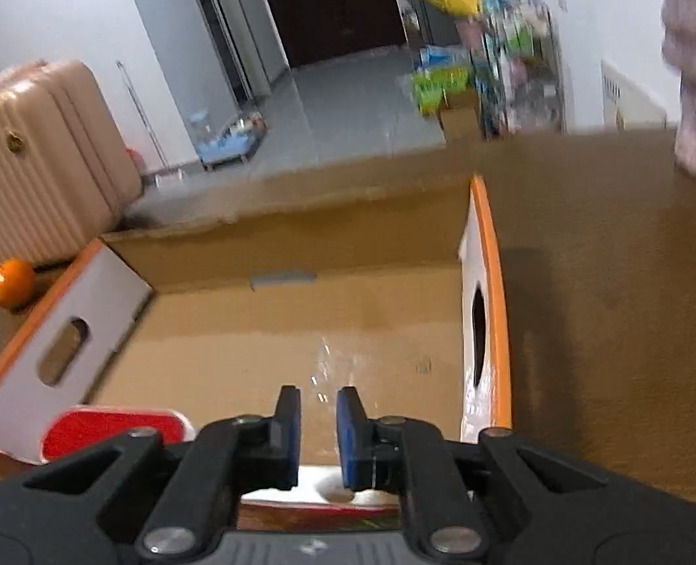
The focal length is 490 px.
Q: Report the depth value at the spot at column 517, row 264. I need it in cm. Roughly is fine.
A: Roughly 34 cm.
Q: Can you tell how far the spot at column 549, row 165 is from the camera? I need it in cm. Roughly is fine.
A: Estimated at 44 cm.
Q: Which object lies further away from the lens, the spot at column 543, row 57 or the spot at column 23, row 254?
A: The spot at column 543, row 57 is the farther one.
